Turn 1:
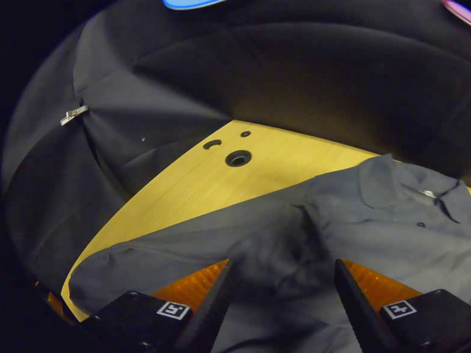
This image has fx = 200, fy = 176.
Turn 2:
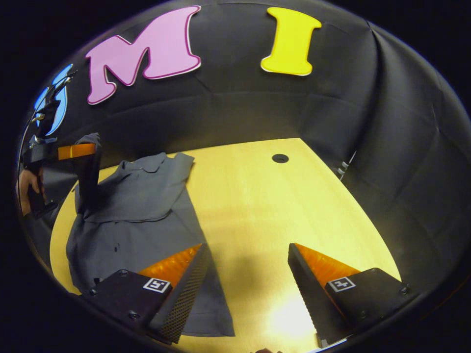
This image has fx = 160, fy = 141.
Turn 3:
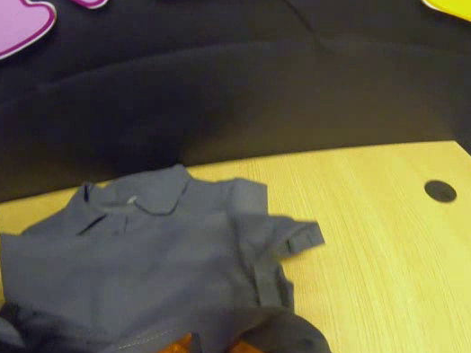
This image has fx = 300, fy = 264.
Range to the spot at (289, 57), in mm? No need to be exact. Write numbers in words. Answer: three hundred sixteen millimetres
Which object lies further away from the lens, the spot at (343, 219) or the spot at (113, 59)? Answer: the spot at (343, 219)
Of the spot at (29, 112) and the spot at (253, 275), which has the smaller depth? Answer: the spot at (253, 275)
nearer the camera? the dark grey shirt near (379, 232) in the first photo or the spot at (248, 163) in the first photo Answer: the dark grey shirt near (379, 232) in the first photo
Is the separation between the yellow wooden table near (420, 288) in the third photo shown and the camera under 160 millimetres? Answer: no
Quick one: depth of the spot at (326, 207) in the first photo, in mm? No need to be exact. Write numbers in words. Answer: two hundred twenty-nine millimetres
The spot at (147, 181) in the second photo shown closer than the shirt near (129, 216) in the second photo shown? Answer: no
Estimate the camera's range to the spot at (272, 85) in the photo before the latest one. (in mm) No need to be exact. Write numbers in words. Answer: three hundred seventy-nine millimetres
